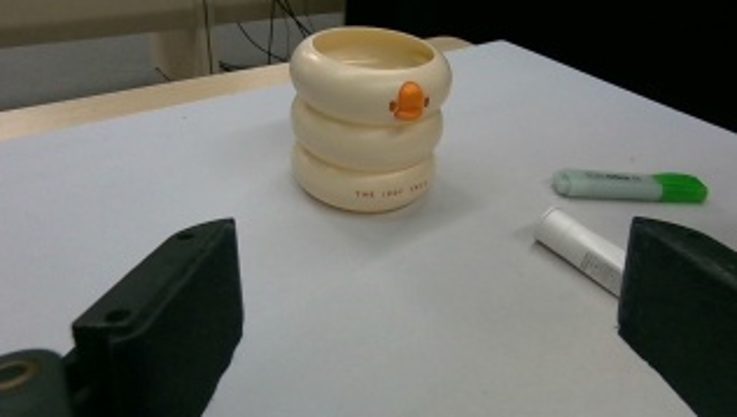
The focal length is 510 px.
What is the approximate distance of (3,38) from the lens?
4.657ft

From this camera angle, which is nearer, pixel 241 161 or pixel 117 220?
pixel 117 220

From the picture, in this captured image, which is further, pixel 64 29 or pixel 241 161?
pixel 64 29

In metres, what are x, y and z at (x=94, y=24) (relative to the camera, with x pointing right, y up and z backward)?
(-0.807, 0.544, -1.517)

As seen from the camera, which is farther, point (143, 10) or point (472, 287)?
point (143, 10)

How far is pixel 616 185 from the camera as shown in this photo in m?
0.374

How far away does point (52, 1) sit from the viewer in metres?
1.431

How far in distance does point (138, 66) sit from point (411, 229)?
7.239ft

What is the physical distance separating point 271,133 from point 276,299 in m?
0.188

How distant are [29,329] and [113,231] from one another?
77 mm

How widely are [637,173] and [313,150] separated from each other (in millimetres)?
281

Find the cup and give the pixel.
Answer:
(367, 115)

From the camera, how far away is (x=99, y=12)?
150.6 cm

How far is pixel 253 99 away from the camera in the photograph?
0.471 m

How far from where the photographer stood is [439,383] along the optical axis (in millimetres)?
236

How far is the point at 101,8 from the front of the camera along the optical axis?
1.507 meters

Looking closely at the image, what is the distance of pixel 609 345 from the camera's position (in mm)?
262

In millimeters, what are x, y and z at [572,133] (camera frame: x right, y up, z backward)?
(193, 70, -468)
